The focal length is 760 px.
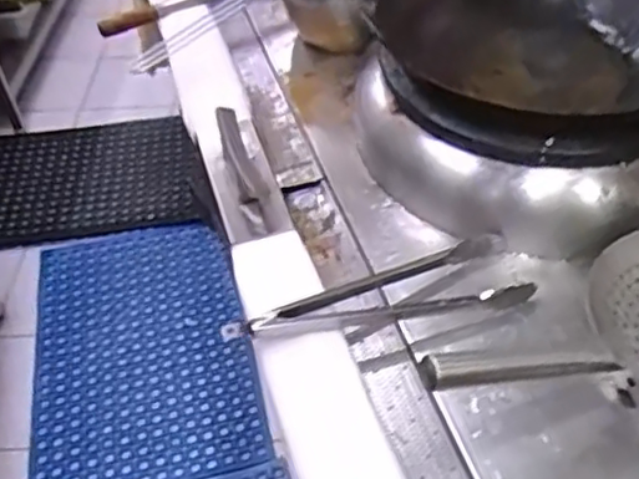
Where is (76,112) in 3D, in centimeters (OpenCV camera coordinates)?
(-88.7, -46.7, 281.8)

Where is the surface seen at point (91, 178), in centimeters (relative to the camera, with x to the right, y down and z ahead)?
(-72.9, -19.7, 247.2)

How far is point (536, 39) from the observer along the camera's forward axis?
108.0 cm

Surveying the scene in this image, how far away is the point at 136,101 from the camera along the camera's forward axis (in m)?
2.66

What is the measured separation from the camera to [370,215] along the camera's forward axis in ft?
3.35

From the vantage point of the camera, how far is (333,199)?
3.465ft

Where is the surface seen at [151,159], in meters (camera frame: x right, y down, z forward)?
(-0.538, -0.258, 2.467)

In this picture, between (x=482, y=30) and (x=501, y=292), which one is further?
(x=482, y=30)

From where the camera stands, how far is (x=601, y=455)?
74.5 centimetres

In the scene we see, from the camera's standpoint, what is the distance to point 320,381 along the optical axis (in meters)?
0.80

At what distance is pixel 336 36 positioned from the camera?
4.155 ft

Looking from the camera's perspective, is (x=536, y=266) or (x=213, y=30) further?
(x=213, y=30)

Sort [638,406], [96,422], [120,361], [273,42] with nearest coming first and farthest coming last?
[638,406] < [273,42] < [96,422] < [120,361]

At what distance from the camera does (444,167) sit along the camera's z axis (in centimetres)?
100.2

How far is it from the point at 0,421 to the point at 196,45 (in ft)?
3.60

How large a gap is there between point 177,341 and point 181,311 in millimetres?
99

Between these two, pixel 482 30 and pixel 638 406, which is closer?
pixel 638 406

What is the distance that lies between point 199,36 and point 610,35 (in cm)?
59.2

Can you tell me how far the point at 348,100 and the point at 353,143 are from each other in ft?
0.24

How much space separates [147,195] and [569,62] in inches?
63.68

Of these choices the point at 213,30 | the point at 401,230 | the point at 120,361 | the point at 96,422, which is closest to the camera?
the point at 401,230

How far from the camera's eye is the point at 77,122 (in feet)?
9.24

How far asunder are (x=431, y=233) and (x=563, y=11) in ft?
1.31
